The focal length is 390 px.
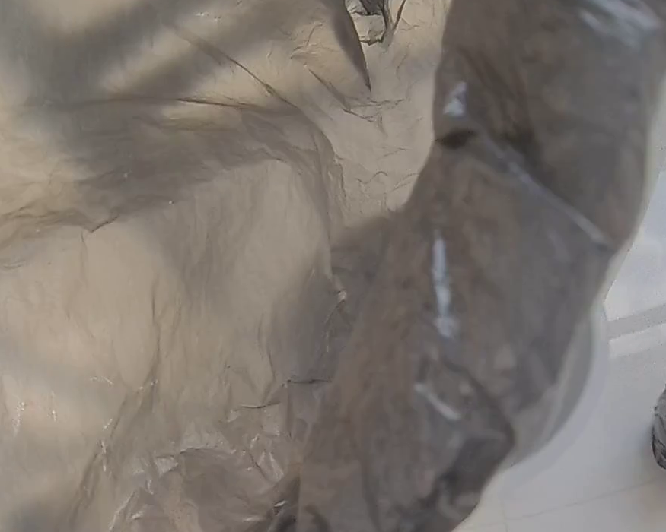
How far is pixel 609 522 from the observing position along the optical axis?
315mm

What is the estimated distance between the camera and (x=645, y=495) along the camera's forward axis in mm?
315

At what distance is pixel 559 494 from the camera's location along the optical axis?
351 millimetres

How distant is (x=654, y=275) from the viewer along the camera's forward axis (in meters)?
0.442

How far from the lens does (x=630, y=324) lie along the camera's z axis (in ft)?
1.383

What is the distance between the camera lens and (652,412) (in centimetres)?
35.7

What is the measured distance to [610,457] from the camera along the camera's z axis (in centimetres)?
35.1

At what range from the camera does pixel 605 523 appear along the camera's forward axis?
316 mm

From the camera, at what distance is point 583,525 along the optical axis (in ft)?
1.062
